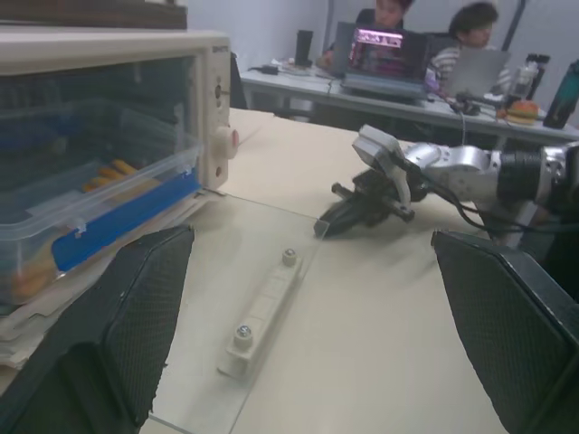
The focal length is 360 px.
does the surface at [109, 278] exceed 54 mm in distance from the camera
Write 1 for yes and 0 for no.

1

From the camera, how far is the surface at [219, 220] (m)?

Close to 0.41 m.

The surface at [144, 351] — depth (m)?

Approximately 0.07 m.

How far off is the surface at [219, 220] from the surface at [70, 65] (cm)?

They're about 23 cm apart.

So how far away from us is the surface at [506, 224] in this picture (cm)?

Roughly 42 cm from the viewpoint.

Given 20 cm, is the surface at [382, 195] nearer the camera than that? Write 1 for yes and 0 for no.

0

